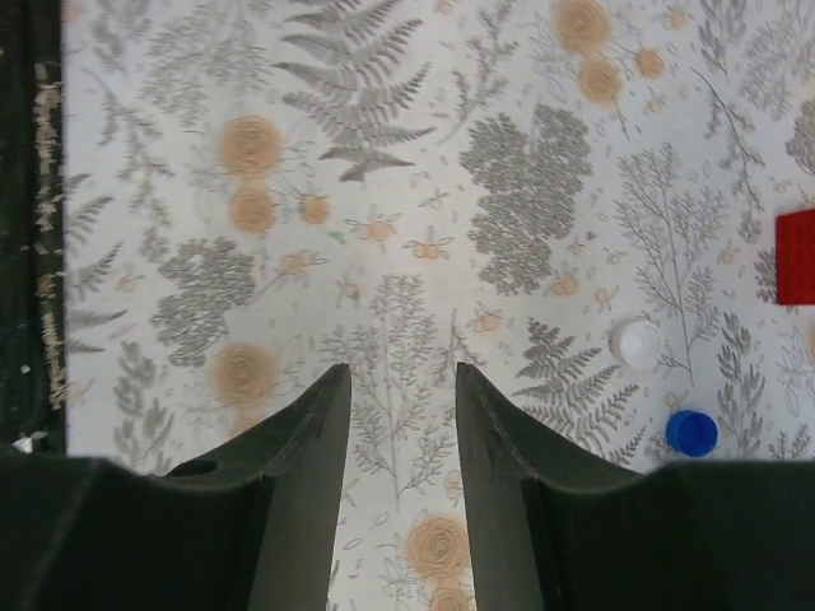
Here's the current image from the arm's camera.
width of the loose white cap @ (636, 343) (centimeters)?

3.2

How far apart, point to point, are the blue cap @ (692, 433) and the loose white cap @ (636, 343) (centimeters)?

7.5

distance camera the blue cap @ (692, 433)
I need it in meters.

0.334

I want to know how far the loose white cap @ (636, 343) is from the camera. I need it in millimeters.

326

